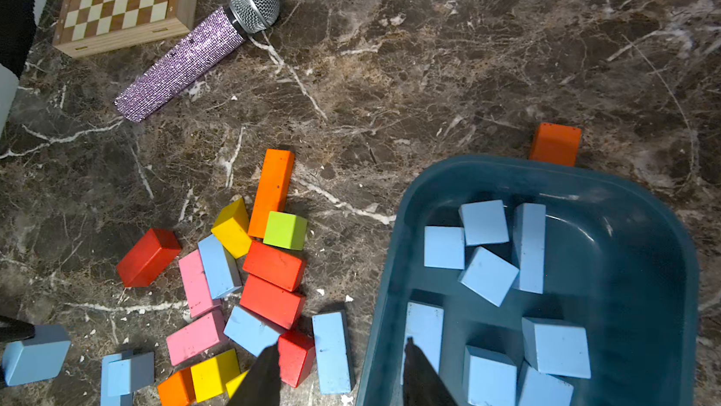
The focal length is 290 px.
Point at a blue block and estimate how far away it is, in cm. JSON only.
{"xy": [34, 358], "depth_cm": 21.9}
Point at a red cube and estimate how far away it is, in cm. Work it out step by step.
Position in the image: (157, 248)
Endpoints: (134, 245), (161, 271)
Apparent size = sqrt((161 - 134)^2 + (271 - 245)^2) = 37 px
Physical size ≈ 4.0 cm
Distance = focal length * physical size / apparent size = 290 * 4.0 / 37 = 31.4 cm
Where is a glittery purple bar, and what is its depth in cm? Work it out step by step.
Position in the image: (215, 39)
Endpoints: (121, 113), (231, 25)
Apparent size = sqrt((231 - 121)^2 + (113 - 25)^2) = 141 px
Physical size ≈ 17.8 cm
Distance = focal length * physical size / apparent size = 290 * 17.8 / 141 = 36.6 cm
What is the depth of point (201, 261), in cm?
31.0
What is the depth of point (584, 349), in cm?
19.3
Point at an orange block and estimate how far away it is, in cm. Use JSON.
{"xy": [273, 187], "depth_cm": 30.4}
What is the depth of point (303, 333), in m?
0.28
